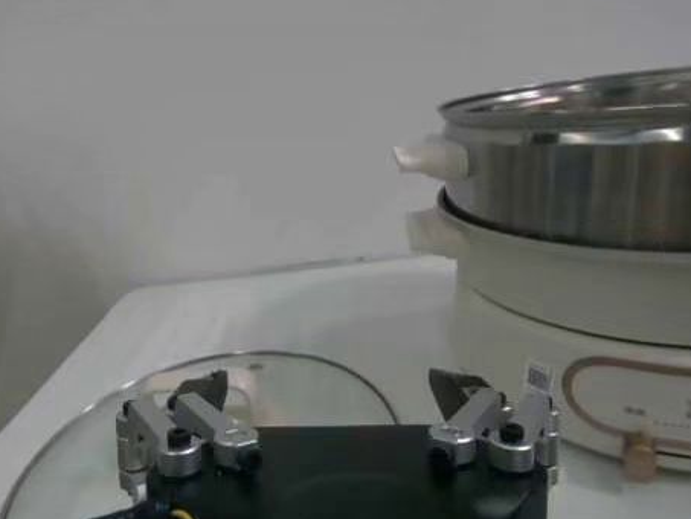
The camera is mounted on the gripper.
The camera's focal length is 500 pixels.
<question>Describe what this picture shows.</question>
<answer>A robot gripper with two open metal jaws faces a white table holding a cream electric cooker with a stainless steel pot section on top and a glass lid lying beside it.</answer>
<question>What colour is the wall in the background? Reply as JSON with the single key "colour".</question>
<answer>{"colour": "grey"}</answer>
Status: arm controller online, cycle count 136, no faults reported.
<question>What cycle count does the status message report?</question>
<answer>The reported cycle count is 136.</answer>
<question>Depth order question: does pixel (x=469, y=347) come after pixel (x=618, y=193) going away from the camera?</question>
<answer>yes</answer>
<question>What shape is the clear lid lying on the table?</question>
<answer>The clear lid is round.</answer>
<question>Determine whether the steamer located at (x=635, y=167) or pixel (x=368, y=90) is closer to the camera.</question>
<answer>It looks like the steamer located at (x=635, y=167) is nearer.</answer>
